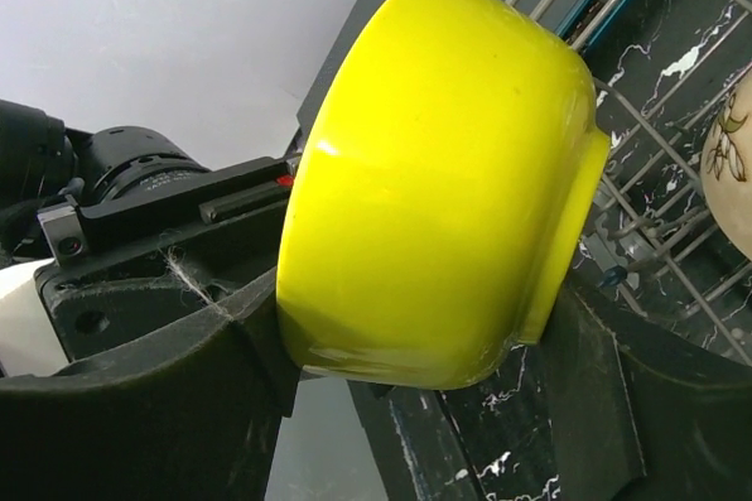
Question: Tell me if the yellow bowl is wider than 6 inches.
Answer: No

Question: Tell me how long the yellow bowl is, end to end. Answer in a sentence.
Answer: It's 3.5 inches long.

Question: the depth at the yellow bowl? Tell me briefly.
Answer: Approximately 4.1 inches.

